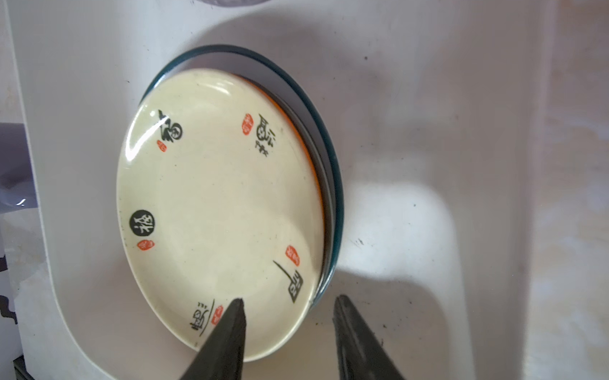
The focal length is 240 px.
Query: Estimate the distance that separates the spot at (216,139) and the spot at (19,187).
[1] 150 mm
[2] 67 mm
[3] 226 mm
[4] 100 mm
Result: [3] 226 mm
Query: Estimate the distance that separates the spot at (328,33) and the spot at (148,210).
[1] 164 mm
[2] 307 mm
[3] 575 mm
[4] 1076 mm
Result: [1] 164 mm
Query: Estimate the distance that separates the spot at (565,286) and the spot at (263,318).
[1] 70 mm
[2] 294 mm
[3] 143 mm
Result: [3] 143 mm
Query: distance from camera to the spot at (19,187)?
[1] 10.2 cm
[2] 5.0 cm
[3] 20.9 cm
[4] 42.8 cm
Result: [3] 20.9 cm
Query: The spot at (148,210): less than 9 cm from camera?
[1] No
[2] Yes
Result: [1] No
